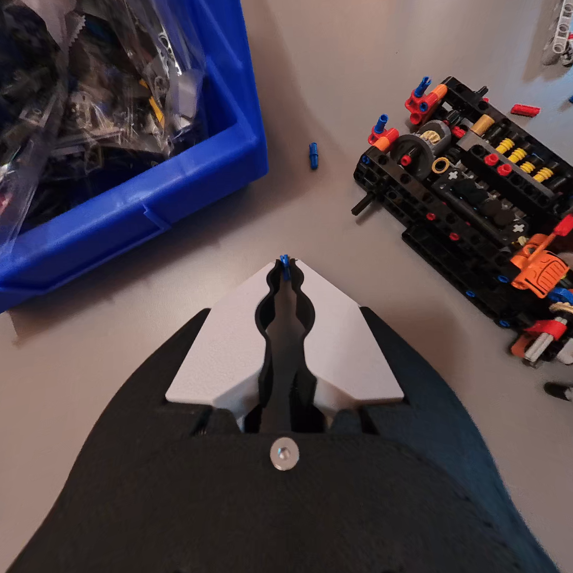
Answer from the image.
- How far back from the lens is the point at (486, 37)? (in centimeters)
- Looks like 16.9 cm.
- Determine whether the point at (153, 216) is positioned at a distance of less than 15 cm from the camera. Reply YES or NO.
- YES
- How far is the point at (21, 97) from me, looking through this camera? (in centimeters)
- 10.5 cm or so.
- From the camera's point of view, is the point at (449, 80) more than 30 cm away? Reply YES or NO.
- NO
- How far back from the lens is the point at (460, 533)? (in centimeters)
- I'd estimate 3.9 cm.
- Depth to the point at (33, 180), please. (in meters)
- 0.113 m, roughly.
